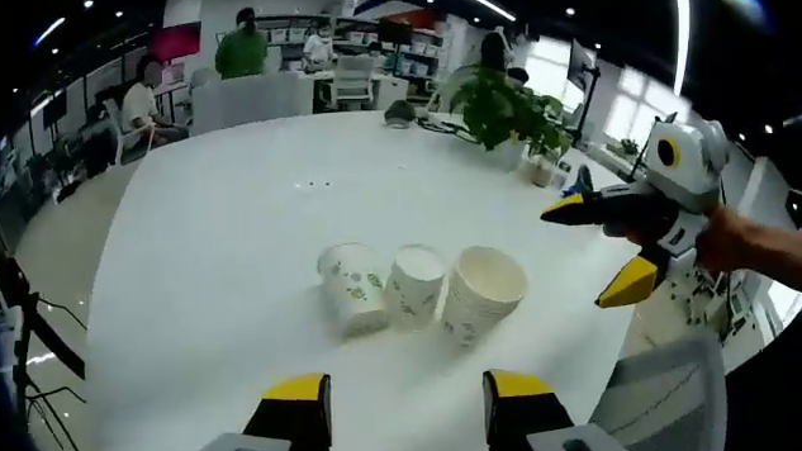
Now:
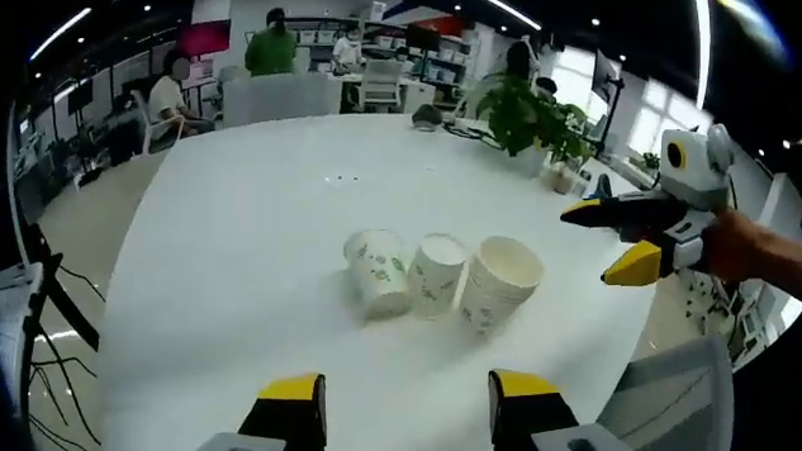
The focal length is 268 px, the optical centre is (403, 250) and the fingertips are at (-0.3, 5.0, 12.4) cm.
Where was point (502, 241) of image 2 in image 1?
[481, 251]
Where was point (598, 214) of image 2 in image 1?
[581, 212]
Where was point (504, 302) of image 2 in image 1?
[485, 316]
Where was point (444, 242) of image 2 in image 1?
[420, 254]
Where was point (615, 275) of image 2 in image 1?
[610, 299]
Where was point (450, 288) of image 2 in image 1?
[431, 301]
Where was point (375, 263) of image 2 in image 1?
[351, 280]
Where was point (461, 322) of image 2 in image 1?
[444, 334]
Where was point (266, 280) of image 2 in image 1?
[241, 300]
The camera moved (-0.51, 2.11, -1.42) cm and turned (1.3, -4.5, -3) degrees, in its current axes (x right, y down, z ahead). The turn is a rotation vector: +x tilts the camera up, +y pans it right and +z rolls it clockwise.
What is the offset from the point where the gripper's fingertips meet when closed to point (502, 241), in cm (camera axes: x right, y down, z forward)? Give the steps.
In image 1: (481, 251)
Lens distortion: small
With the camera's turn undone = (481, 251) rotated by (-1.3, 4.5, 3) degrees = (504, 262)
Parallax in y = 262 - 241 = 21 px
Pixels from centre = 262 - 250 = 12 px
Depth = (focal length · move down - pixels from centre · move ahead) / parallax = (268 · 2.11 - 12 · (-1.42)) / 21 = (565.48 - (-17.04)) / 21 = 582.52 / 21 = 27.7 cm
Right of the camera ≈ 10.7 cm
Down from the camera ≈ -1.0 cm
Offset = (right, down, depth) - fingertips = (10.7, -1.0, 27.7) - (-0.3, 5.0, 12.4) = (11.0, -6.0, 15.3) cm
Would the fingertips close on that exact spot? no
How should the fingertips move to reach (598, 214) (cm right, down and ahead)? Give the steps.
In image 1: (581, 212)
Lens distortion: too large to triangulate
Depth ≈ 22.8 cm
Right of the camera ≈ 20.7 cm
Down from the camera ≈ -3.8 cm
Offset = (right, down, depth) - fingertips = (20.7, -3.8, 22.8) - (-0.3, 5.0, 12.4) = (21.0, -8.8, 10.4) cm
Would the fingertips close on that exact spot? no
